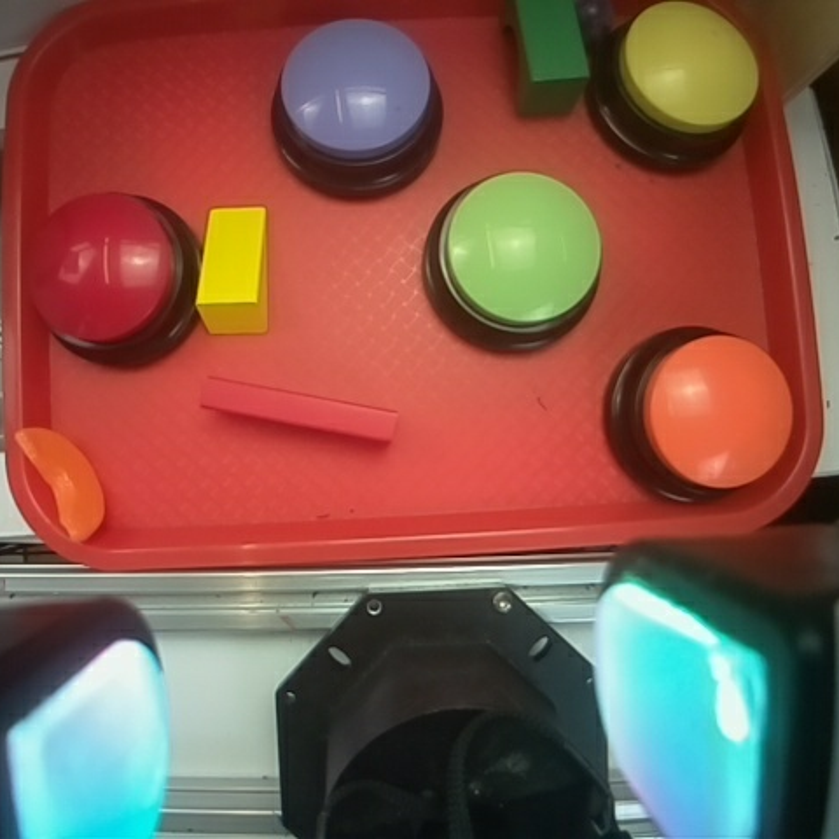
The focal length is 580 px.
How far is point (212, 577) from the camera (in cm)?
27.9
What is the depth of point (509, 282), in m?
0.26
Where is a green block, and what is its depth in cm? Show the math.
Location: (551, 55)
Edge pixels: (518, 60), (584, 52)
Size in pixels = √((584 - 518)² + (60 - 52)²) = 66 px
Real size ≈ 3.3 cm
Depth = focal length × real size / size in pixels = 580 × 3.3 / 66 = 29.0 cm
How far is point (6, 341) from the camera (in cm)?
27.4
